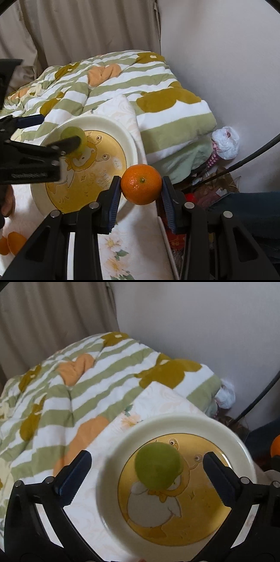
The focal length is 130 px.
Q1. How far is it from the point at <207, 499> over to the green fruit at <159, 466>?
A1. approx. 9.0cm

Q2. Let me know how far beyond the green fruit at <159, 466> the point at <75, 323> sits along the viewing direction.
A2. approx. 66.2cm

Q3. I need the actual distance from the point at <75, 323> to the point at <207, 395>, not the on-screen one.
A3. approx. 115.2cm

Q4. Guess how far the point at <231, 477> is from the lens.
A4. approx. 6.6cm

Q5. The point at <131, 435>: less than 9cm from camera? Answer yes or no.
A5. no

